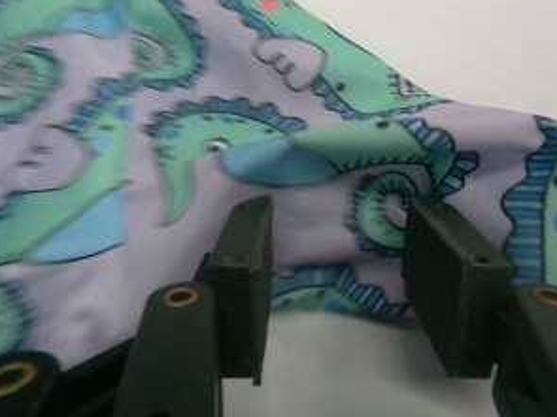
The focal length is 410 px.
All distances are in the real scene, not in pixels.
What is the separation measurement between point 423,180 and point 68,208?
0.087 meters

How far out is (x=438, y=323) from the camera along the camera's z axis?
80 millimetres

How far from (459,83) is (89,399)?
0.150 m

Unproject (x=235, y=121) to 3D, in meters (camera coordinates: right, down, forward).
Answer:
(-0.014, -0.030, 0.140)

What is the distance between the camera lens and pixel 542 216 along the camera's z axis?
8.8 cm

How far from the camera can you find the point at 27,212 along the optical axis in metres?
0.101

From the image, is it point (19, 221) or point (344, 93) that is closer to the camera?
point (19, 221)

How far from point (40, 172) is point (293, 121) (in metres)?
0.076

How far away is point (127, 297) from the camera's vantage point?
0.313 feet

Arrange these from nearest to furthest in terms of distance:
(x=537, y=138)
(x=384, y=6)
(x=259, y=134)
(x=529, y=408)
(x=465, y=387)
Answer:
(x=529, y=408)
(x=537, y=138)
(x=465, y=387)
(x=259, y=134)
(x=384, y=6)

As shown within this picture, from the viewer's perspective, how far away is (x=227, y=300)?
2.93 inches

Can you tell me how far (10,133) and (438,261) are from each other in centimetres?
11.1

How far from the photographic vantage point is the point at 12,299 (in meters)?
0.093

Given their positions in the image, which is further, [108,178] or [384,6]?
[384,6]

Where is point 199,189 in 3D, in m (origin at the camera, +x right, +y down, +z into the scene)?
(-0.020, -0.005, 0.106)

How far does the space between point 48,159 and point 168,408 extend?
0.276 feet

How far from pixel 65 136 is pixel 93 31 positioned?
0.176ft

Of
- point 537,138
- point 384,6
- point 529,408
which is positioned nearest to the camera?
point 529,408

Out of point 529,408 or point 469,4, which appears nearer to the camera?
point 529,408

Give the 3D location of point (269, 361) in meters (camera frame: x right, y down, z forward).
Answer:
(-0.002, 0.041, 0.110)

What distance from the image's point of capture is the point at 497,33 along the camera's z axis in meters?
0.162

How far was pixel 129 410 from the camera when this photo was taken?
0.164 ft

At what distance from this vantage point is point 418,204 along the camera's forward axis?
9.2cm
